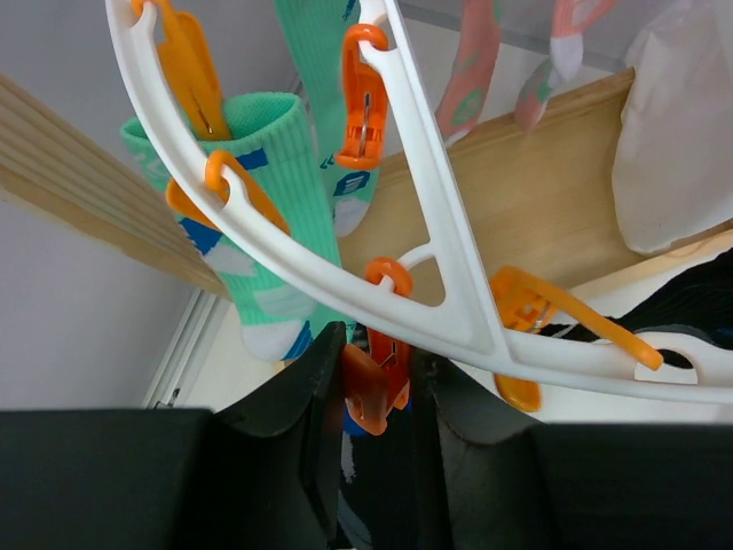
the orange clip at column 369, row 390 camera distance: 0.124 metres
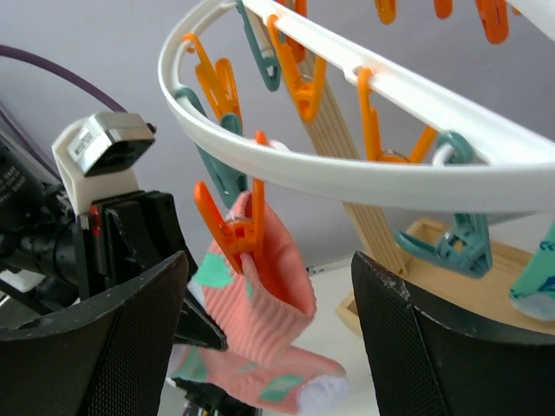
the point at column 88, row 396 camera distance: 0.068 metres
